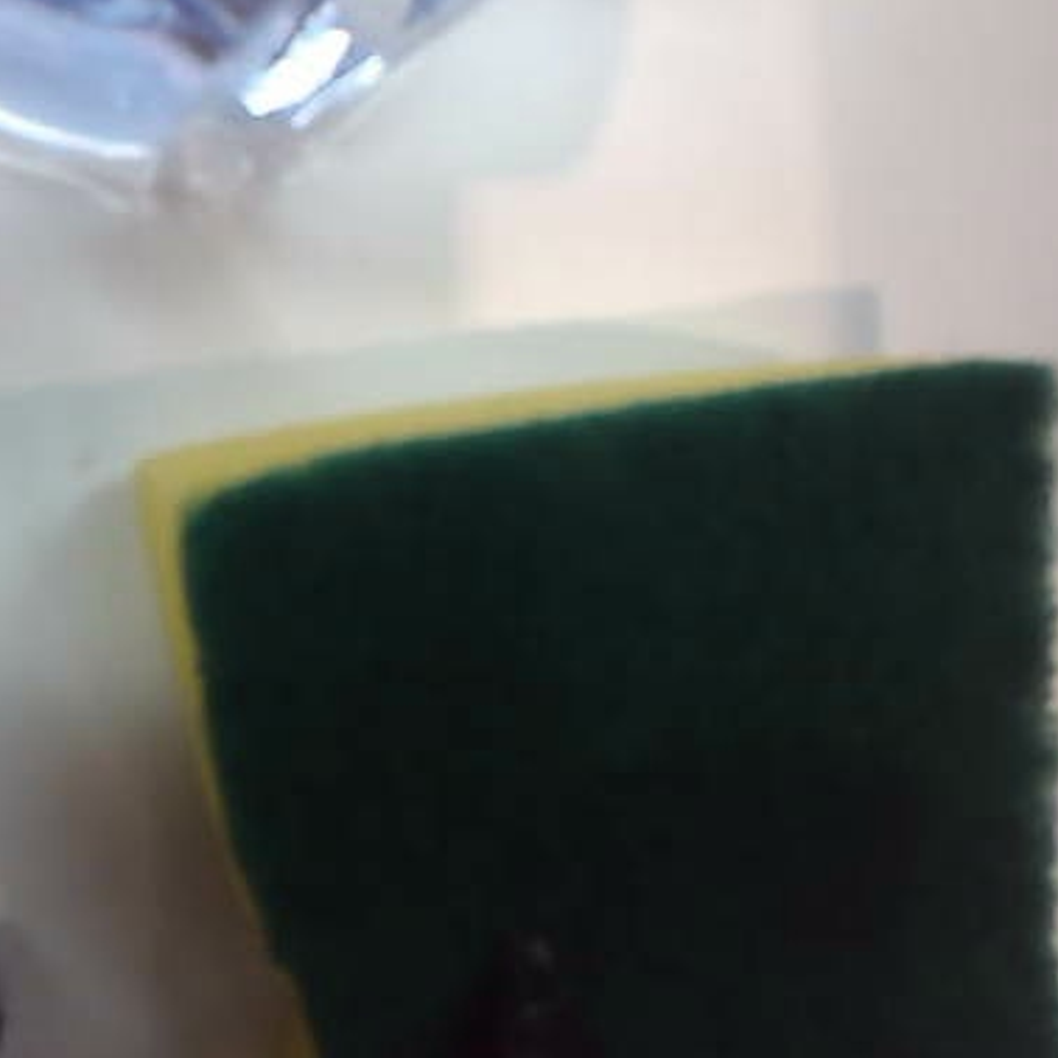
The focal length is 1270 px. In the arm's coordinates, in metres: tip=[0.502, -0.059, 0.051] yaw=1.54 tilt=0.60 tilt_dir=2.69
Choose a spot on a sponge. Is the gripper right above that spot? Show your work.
Sponge: at (645, 737)
Where the gripper would land: (218, 957)
Offset right in the image ≈ 0.029 m
Offset up in the image ≈ 0.020 m
Image right, in the arm's axes = (cos(yaw), sin(yaw)) = (cos(1.54), sin(1.54)) = (0.031, 1.000)
Image up, in the arm's axes = (-sin(yaw), cos(yaw)) = (-1.000, 0.031)
Move = offset right * image right + offset up * image up = 0.029 * (0.031, 1.000) + 0.020 * (-1.000, 0.031) = (-0.019, 0.030) m
Goal = tip + move = (0.502, -0.059) + (-0.019, 0.030) = (0.483, -0.029) m
Distance to move = sqrt((-0.019)^2 + 0.030^2) = 0.036 m
Lined up (within 0.02 m)? 0.036 >= 0.02, so no
